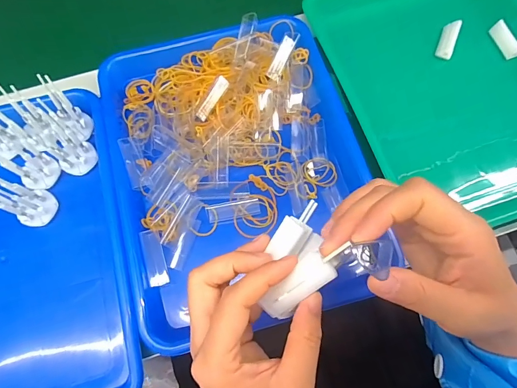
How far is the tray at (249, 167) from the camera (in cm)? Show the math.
Opposite edges: (184, 38), (267, 326)
Physical size ≈ 31.8 cm
Size in the image = √((267 - 184)² + (326 - 38)²) = 300 px
Focal length ≈ 340 px
Distance = focal length · physical size / size in the image = 340 · 31.8 / 300 = 36.0 cm
